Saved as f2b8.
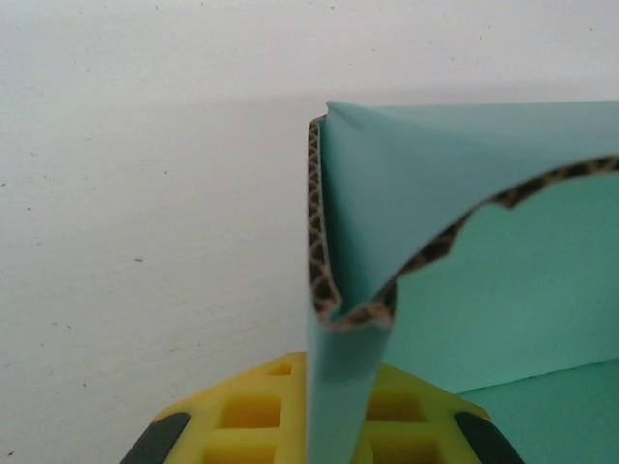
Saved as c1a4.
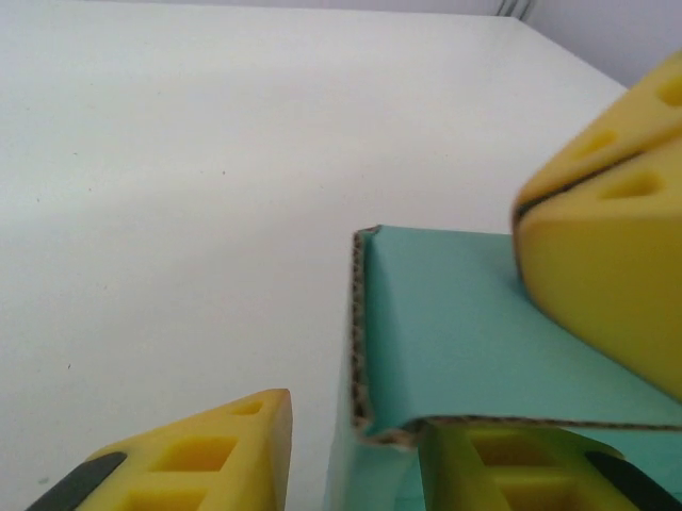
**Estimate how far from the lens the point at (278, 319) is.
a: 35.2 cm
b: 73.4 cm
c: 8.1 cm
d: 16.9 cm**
d: 16.9 cm

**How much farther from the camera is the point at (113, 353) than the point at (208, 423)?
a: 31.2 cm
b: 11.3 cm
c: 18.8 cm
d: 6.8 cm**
d: 6.8 cm

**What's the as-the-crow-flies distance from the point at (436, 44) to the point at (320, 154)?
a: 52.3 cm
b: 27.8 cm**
b: 27.8 cm

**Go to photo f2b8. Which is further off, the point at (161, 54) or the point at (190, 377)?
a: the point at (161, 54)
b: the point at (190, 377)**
a: the point at (161, 54)

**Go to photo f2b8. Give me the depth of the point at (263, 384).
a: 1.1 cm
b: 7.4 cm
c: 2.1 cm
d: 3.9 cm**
b: 7.4 cm

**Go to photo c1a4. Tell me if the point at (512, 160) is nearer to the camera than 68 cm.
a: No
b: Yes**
b: Yes

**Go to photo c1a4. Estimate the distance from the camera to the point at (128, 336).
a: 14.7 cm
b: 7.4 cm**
a: 14.7 cm

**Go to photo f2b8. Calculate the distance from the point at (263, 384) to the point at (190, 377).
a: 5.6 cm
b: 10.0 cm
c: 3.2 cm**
a: 5.6 cm

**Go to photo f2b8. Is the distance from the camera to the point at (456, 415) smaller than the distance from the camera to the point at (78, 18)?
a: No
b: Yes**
b: Yes

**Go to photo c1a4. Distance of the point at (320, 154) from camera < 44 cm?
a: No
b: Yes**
b: Yes

